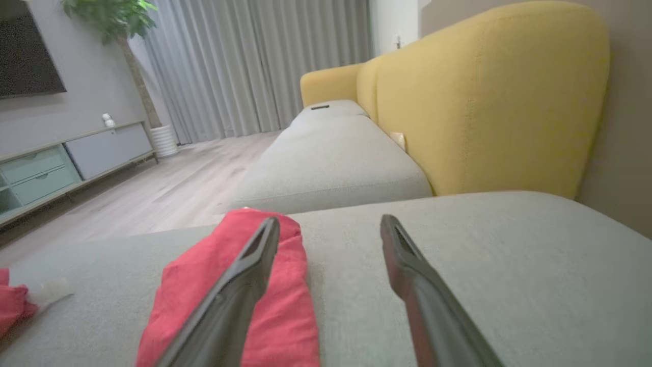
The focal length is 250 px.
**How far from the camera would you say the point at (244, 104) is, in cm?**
Approximately 361.1 centimeters.

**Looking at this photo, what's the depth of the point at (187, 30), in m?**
Approximately 3.218 meters.

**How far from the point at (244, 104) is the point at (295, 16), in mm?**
Approximately 1314 millimeters.

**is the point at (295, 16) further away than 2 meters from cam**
Yes.

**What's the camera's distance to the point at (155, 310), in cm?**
Approximately 22.7 centimeters.

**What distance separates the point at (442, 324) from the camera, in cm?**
Approximately 6.1 centimeters.

